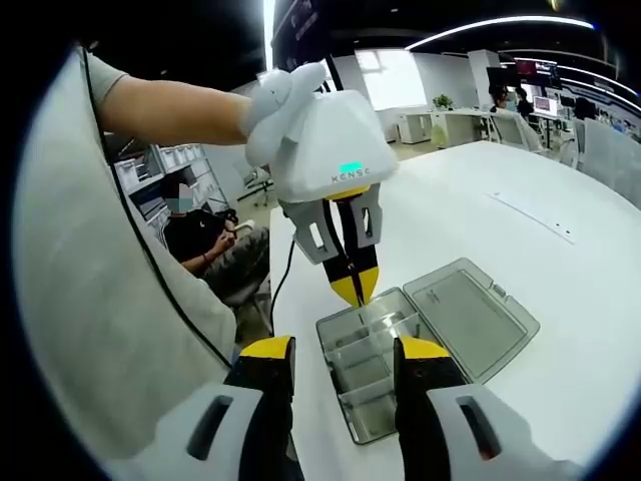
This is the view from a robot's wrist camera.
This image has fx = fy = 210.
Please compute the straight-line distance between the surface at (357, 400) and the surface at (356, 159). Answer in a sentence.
distance from the surface at (357, 400) to the surface at (356, 159) is roughly 0.220 m
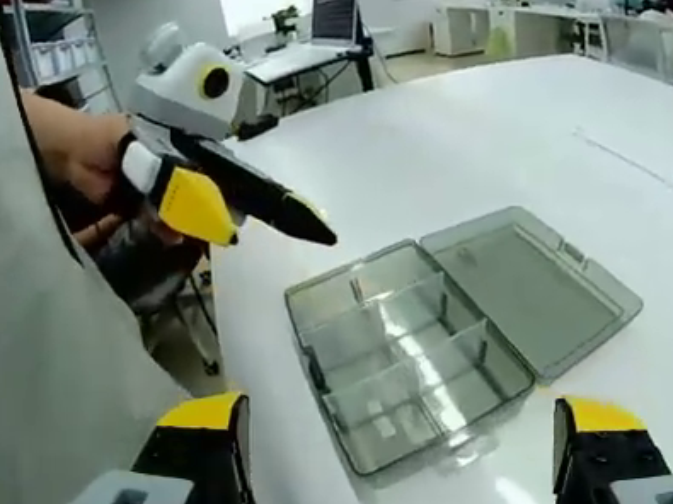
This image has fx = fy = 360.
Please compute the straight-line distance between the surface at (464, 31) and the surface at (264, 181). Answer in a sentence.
distance from the surface at (464, 31) to the surface at (264, 181) is roughly 4.942 m
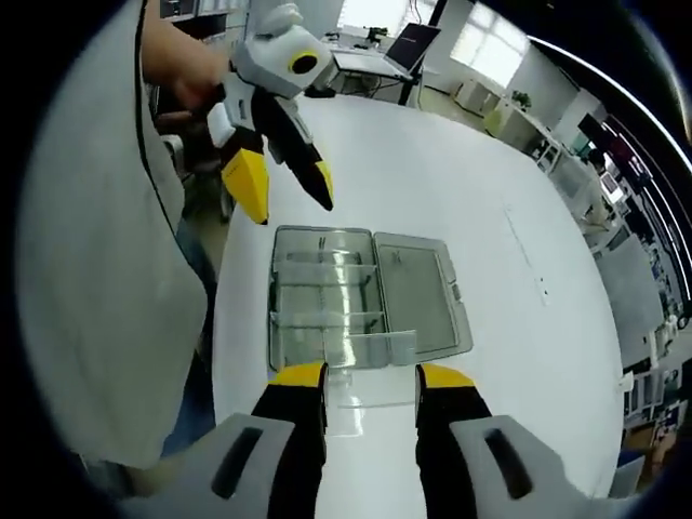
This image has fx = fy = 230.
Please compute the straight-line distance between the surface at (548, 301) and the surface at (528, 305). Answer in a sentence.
distance from the surface at (548, 301) to the surface at (528, 305) is roughly 0.094 m
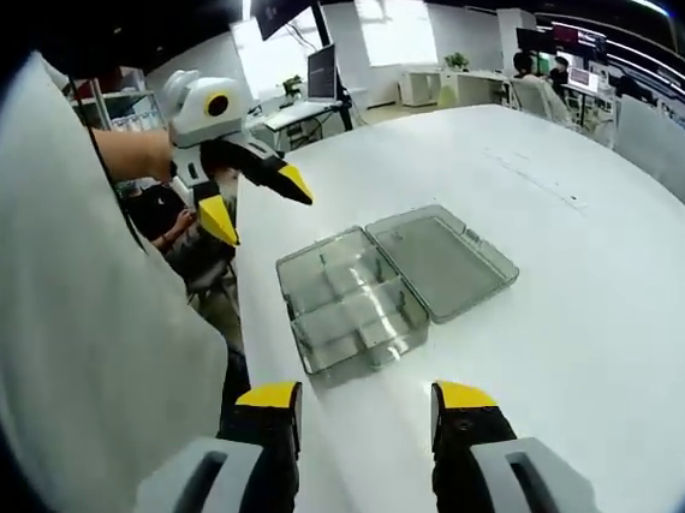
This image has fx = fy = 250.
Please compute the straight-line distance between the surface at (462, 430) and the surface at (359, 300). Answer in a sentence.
distance from the surface at (462, 430) to the surface at (359, 300) is roughly 0.178 m
